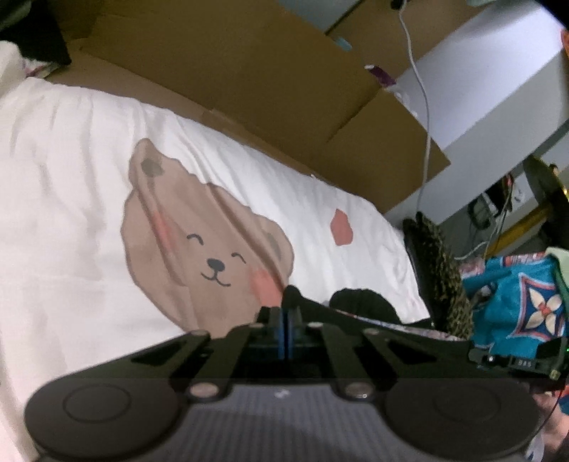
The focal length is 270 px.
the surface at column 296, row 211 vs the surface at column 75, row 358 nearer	The surface at column 75, row 358.
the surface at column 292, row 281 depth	270 millimetres.
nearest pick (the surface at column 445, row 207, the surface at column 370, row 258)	The surface at column 370, row 258.
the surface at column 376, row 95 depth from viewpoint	368 millimetres.
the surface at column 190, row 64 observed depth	325 millimetres.
